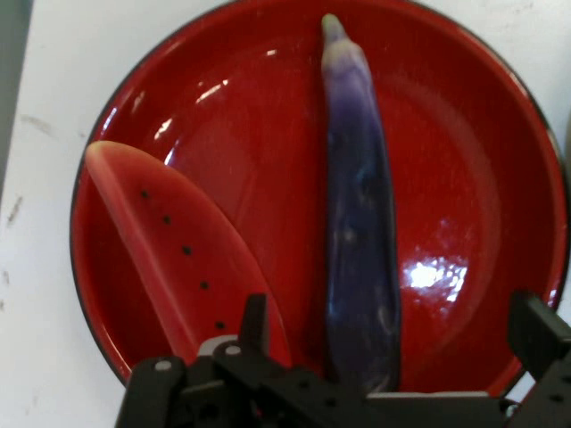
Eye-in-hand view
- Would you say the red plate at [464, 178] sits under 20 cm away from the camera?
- No
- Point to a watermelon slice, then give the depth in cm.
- [170, 241], 23.7 cm
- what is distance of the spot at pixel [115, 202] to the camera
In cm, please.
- 23.3 cm
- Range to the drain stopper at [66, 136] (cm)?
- Not found
